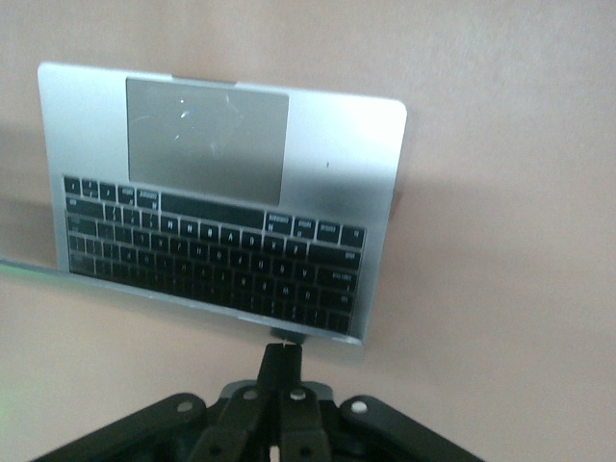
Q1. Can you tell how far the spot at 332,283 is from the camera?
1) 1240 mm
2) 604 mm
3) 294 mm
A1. 3

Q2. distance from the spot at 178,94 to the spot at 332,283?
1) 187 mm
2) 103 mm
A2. 1

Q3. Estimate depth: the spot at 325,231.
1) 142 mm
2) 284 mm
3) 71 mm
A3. 2

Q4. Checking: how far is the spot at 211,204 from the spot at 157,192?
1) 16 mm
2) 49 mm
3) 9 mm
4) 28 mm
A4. 2

